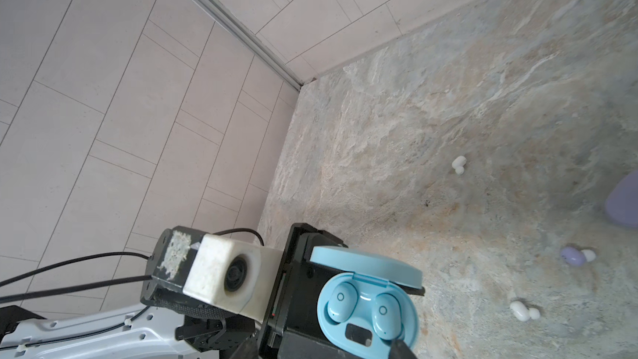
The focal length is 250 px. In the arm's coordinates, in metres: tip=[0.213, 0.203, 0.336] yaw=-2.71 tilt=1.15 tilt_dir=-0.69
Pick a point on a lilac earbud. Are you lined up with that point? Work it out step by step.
Lilac earbud: pixel (574, 253)
Spot straight below the gripper: (498, 355)
Gap right in the image ≈ 0.103 m
Gap up in the image ≈ 0.092 m
Image right, in the arm's axes = (cos(yaw), sin(yaw)) = (cos(-2.71), sin(-2.71)) = (-0.908, -0.418)
Image up, in the arm's axes = (-sin(yaw), cos(yaw)) = (0.418, -0.908)
Move = gap right × image right + gap up × image up = 0.103 × (-0.908, -0.418) + 0.092 × (0.418, -0.908) = (-0.055, -0.127) m
New position = tip + move = (0.213, 0.203) + (-0.055, -0.127) = (0.158, 0.076) m
Length of the move = √((-0.055)² + (-0.127)²) = 0.138 m
Lined up (within 0.02 m)? 0.138 ≥ 0.02, so no
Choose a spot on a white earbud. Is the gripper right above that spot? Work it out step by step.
White earbud: pixel (459, 164)
Spot straight below the gripper: (498, 355)
Gap right in the image ≈ 0.025 m, after correcting for the viewing angle (in raw pixels, the point is left of the landing spot)
Gap up in the image ≈ 0.250 m
Image right, in the arm's axes = (cos(yaw), sin(yaw)) = (cos(-2.71), sin(-2.71)) = (-0.908, -0.418)
Image up, in the arm's axes = (-sin(yaw), cos(yaw)) = (0.418, -0.908)
Move = gap right × image right + gap up × image up = 0.025 × (-0.908, -0.418) + 0.250 × (0.418, -0.908) = (0.082, -0.237) m
New position = tip + move = (0.213, 0.203) + (0.082, -0.237) = (0.295, -0.034) m
Length of the move = √(0.082² + (-0.237)²) = 0.251 m
Lined up (within 0.02 m)? 0.251 ≥ 0.02, so no
